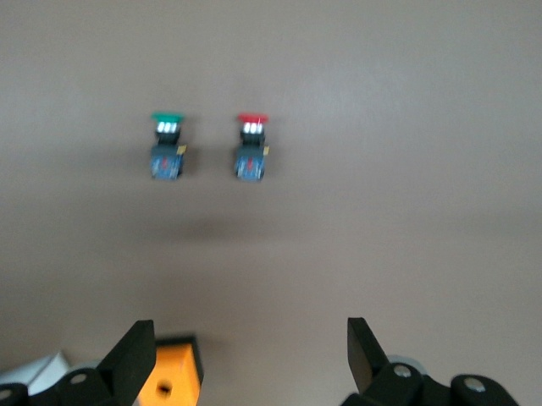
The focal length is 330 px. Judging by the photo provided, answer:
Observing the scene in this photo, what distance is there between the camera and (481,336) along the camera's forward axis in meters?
0.49

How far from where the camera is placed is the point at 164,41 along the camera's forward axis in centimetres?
39.7

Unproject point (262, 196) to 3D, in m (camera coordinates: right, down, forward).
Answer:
(-0.014, -0.010, 0.442)

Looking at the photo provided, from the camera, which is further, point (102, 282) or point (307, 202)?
point (102, 282)

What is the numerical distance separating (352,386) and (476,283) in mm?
243

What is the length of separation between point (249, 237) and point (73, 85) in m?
0.30

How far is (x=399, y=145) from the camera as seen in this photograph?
42.4 cm

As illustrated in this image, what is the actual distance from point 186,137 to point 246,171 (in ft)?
0.31

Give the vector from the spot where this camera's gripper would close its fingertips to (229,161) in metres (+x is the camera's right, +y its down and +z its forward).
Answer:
(-0.047, -0.117, 0.268)

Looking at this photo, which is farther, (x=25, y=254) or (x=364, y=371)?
(x=25, y=254)

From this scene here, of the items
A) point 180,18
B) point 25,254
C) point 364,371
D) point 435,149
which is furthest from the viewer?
point 25,254

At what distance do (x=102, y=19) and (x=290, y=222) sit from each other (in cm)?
34.2

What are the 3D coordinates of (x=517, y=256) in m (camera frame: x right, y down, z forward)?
(0.344, 0.074, 0.458)

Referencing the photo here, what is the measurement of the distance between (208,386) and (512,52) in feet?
2.06

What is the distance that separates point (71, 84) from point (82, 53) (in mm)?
40

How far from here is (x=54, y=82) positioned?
1.342 ft

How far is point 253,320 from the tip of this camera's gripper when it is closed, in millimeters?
340

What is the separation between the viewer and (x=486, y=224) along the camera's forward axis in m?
0.45

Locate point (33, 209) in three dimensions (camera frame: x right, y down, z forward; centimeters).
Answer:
(-33.0, 0.7, 44.8)

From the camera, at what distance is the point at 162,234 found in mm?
455

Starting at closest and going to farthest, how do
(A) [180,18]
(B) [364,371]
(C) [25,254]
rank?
(B) [364,371], (A) [180,18], (C) [25,254]

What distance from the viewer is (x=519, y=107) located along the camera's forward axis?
1.351 feet

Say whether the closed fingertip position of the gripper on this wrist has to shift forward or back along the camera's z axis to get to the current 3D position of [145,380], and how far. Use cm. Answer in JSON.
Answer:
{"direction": "back", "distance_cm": 3.0}

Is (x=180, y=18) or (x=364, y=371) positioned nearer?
(x=364, y=371)

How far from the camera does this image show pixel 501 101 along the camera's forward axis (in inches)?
16.14

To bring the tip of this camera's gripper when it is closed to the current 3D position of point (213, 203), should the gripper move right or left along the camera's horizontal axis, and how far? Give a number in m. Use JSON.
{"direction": "left", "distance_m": 0.069}

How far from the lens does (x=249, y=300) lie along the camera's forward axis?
1.566 feet
